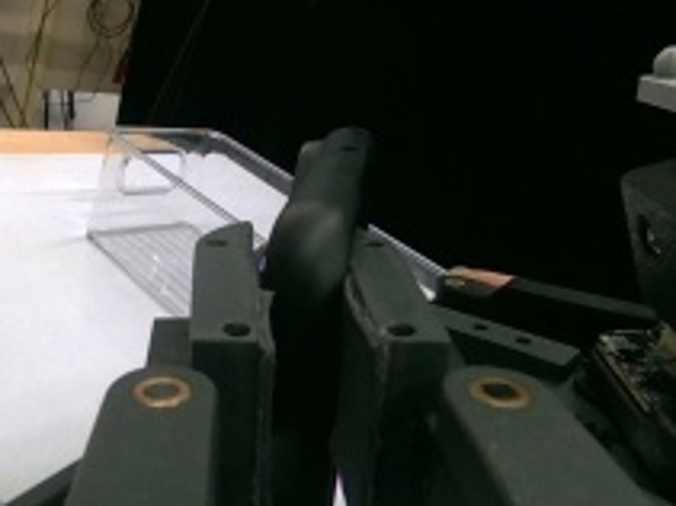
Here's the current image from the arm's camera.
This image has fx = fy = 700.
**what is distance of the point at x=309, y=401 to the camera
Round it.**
About 10 cm from the camera.

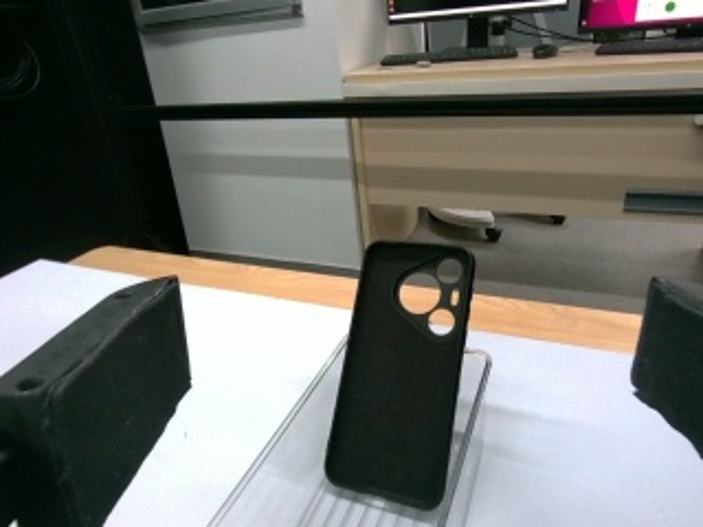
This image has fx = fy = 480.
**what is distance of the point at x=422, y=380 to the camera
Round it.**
About 30 cm from the camera.

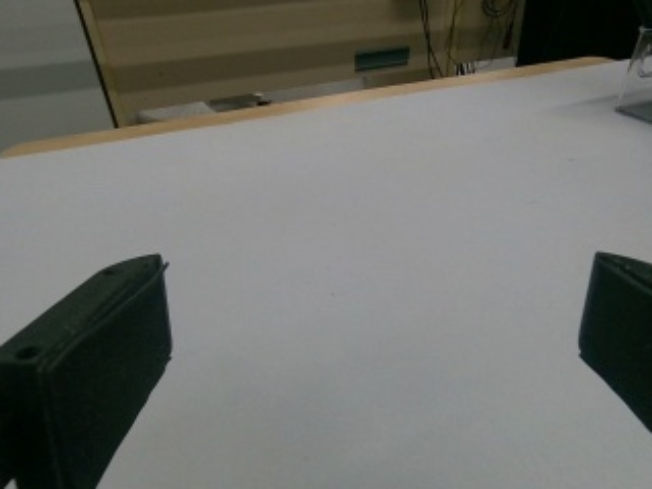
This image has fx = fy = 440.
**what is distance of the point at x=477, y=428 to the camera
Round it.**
About 16 cm from the camera.

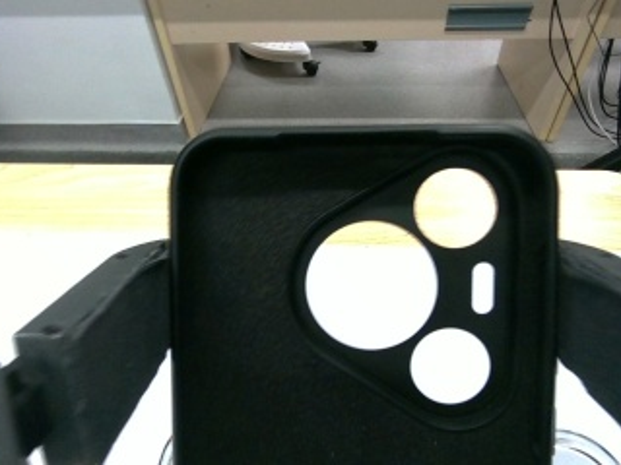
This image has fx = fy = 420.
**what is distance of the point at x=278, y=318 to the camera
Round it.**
About 9 cm from the camera.

